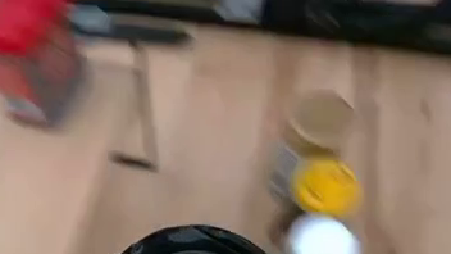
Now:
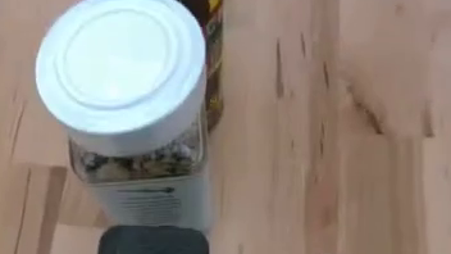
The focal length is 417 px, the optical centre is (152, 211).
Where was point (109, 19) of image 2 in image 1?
[327, 225]
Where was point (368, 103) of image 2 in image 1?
[400, 246]
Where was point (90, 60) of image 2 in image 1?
[322, 240]
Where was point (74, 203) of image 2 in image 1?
out of view
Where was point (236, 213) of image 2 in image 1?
out of view
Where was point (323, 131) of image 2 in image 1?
out of view
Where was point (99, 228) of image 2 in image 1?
out of view
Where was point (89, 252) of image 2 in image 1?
out of view
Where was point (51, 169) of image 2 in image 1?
out of view
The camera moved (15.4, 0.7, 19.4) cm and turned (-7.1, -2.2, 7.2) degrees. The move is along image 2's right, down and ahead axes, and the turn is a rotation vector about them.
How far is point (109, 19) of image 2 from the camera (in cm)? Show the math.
Same point in image 1: (327, 225)
Lens distortion: small
With the camera's turn undone = (327, 225) rotated by (7.1, 2.2, -7.2) degrees = (345, 149)
Disparity in x = 345 - 109 = 236 px
Pixels from centre = 345 - 152 = 193 px
Depth = (focal length × move right - pixels from centre × move ahead) / disparity = (417 × 15.4 - 193 × 19.4) / 236 = (6421.8 - 3744.2) / 236 = 2677.6 / 236 = 11.3 cm
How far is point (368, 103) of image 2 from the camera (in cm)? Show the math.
Same point in image 1: (400, 246)
Lens distortion: small
With the camera's turn undone = (400, 246) rotated by (7.1, 2.2, -7.2) degrees = (422, 161)
Disparity in y = 161 - 103 = 58 px
Pixels from centre = 161 - 211 = -50 px
Depth = (focal length × move down - pixels from centre × move ahead) / disparity = (417 × 0.7 - (-50) × 19.4) / 58 = (291.9 - (-970)) / 58 = 1261.9 / 58 = 21.8 cm
